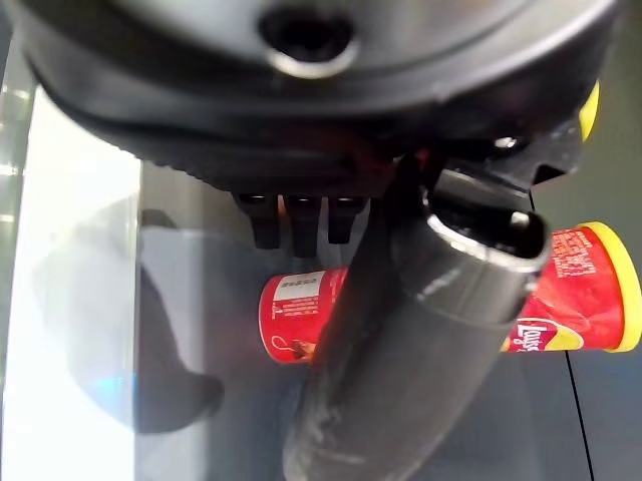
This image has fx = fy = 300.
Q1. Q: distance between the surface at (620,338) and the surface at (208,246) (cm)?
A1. 21.3 centimeters.

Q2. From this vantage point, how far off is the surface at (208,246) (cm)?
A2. 18.3 centimeters.

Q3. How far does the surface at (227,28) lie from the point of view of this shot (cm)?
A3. 4.3 centimeters.

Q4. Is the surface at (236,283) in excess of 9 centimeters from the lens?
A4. Yes.

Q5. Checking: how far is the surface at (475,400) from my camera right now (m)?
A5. 0.329 meters.

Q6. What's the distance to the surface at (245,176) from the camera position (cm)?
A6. 8.0 centimeters.

